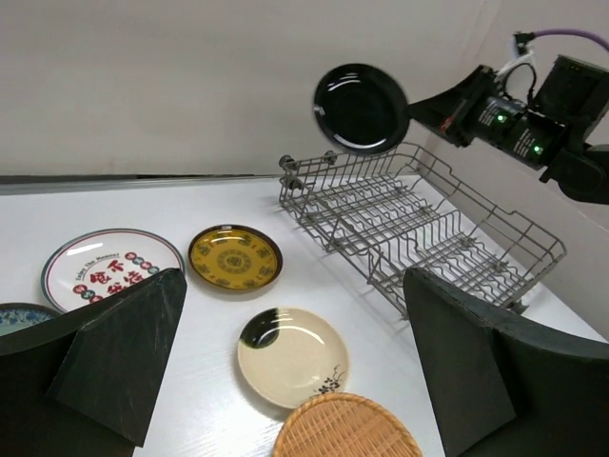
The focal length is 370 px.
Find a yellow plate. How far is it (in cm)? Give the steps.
Location: (235, 257)
Edge pixels: (188, 253), (282, 261)
Size in pixels = sqrt((282 - 188)^2 + (261 - 253)^2) = 94 px
Actual size ≈ 15.0 cm
Distance from the camera = focal length * actual size / size in pixels = 370 * 15.0 / 94 = 59.0 cm
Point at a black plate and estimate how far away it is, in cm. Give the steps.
Location: (360, 105)
Edge pixels: (314, 109), (406, 109)
Size in pixels = 406 - 314 = 92 px
Actual size ≈ 13.4 cm
Distance from the camera = focal length * actual size / size in pixels = 370 * 13.4 / 92 = 53.9 cm
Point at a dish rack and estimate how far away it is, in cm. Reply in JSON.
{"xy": [382, 211], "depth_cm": 83.7}
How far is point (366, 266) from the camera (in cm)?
68.2
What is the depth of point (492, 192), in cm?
92.2
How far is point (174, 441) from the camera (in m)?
0.386
